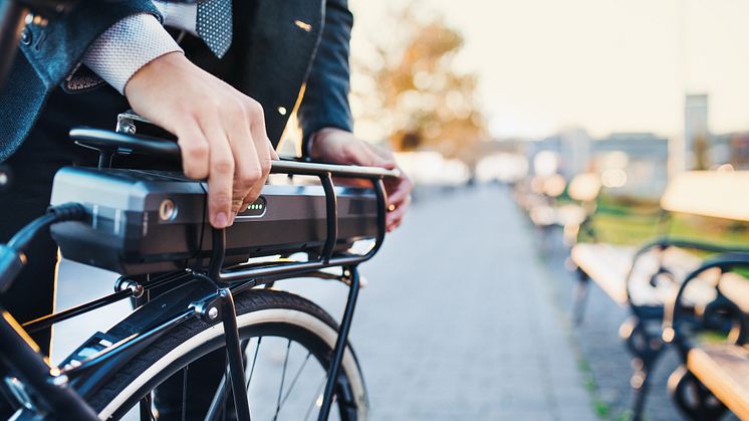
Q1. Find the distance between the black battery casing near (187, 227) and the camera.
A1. Approximately 0.916 meters.

